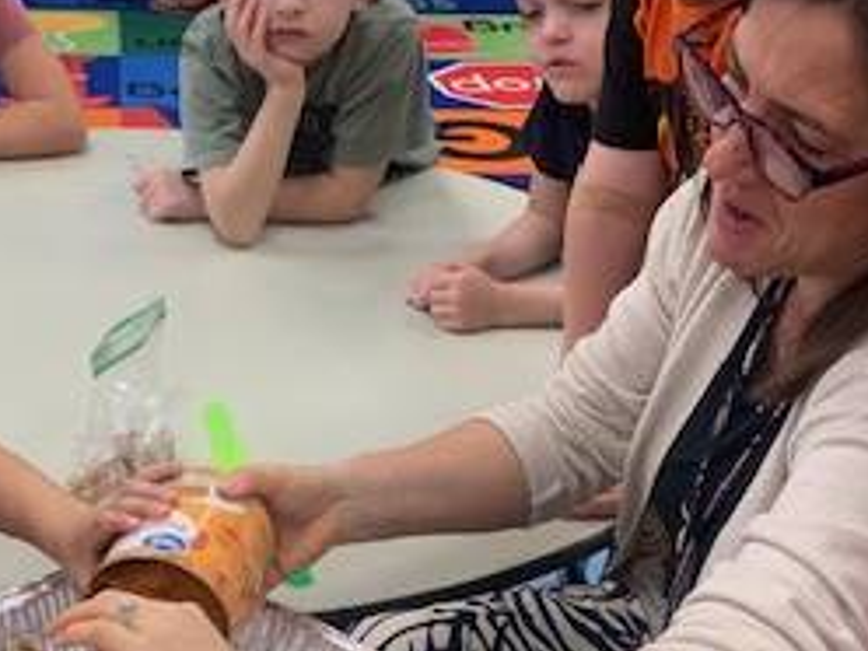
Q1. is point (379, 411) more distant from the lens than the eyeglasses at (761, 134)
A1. yes

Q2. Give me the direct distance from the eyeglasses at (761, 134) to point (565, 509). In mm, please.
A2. roughly 421 millimeters

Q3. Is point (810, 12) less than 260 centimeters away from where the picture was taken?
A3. yes

